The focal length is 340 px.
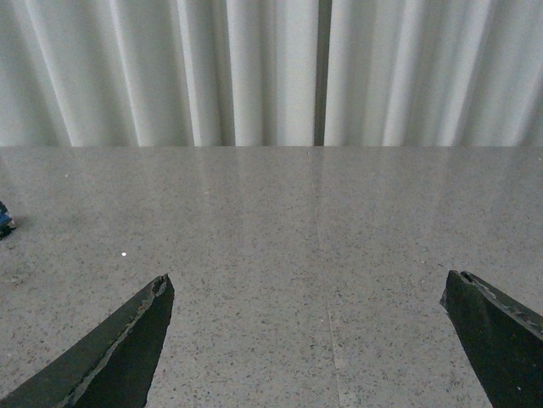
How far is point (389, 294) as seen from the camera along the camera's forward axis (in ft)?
1.043

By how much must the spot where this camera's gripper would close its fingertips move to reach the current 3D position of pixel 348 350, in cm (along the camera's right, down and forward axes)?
(5.2, 9.0, 16.5)

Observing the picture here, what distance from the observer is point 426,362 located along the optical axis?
0.839 feet

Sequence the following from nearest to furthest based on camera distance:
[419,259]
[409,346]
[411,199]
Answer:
1. [409,346]
2. [419,259]
3. [411,199]

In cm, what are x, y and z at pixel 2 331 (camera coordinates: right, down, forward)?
(-22.8, 10.5, 28.3)

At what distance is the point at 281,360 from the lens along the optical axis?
258 millimetres

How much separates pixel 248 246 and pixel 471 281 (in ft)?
0.998

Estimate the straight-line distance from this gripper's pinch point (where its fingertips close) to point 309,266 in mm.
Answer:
258

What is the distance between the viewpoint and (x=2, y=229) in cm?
40.1

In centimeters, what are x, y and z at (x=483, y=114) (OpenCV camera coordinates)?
(41.3, -18.3, 65.4)

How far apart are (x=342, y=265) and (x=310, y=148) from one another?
34.4 centimetres

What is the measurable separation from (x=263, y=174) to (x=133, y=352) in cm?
48.1

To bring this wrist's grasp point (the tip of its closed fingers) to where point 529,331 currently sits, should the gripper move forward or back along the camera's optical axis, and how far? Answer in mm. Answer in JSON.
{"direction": "back", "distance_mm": 29}

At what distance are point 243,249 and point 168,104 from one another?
0.417 metres

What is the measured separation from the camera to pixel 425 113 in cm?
65.5

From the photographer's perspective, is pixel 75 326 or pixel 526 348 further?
pixel 75 326

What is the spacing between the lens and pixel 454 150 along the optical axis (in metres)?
0.640

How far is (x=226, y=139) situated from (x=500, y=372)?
2.196 feet

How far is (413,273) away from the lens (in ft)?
1.128

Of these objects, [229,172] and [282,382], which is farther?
[229,172]

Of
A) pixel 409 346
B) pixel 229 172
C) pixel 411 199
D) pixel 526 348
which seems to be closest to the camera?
pixel 526 348

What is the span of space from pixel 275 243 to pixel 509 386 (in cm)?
31.4

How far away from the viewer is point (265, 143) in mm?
708

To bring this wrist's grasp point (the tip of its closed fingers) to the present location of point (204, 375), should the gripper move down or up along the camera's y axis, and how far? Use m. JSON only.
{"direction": "down", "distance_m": 0.101}

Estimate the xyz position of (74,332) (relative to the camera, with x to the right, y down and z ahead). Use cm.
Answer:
(-16.6, 10.5, 28.1)

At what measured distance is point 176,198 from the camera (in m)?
0.482

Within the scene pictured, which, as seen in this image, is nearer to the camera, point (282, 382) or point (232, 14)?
point (282, 382)
